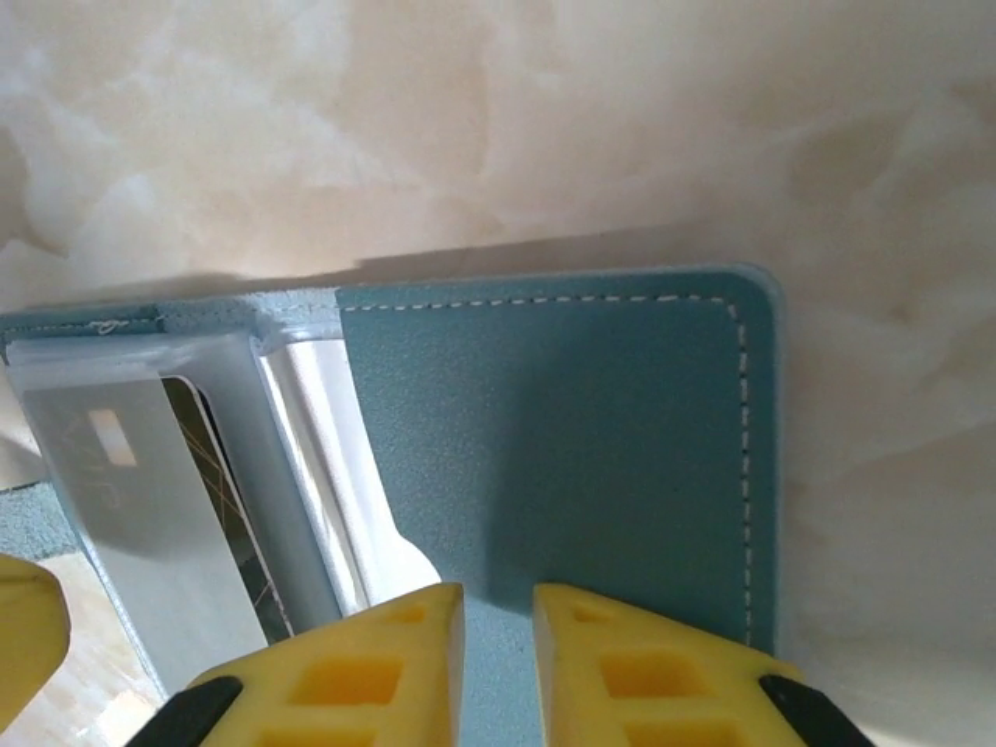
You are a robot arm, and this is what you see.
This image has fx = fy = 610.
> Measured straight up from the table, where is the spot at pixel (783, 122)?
Approximately 0.0 cm.
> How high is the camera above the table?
Approximately 7.1 cm.
